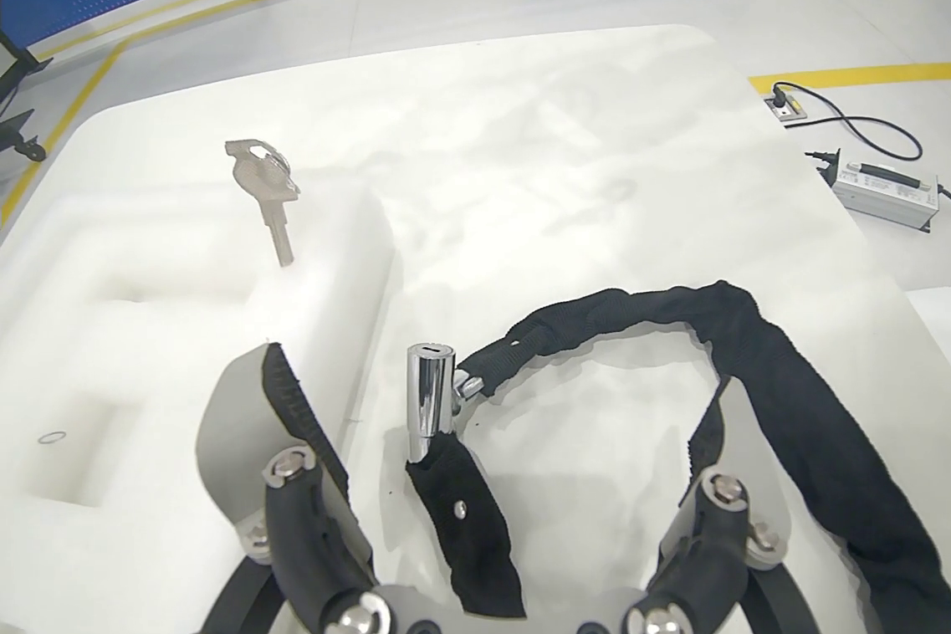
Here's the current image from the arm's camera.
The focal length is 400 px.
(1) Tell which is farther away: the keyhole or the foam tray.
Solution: the foam tray
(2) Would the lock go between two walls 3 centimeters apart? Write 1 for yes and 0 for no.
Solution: 1
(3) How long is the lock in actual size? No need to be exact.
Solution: about 4 centimeters
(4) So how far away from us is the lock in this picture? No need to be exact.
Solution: about 16 centimeters
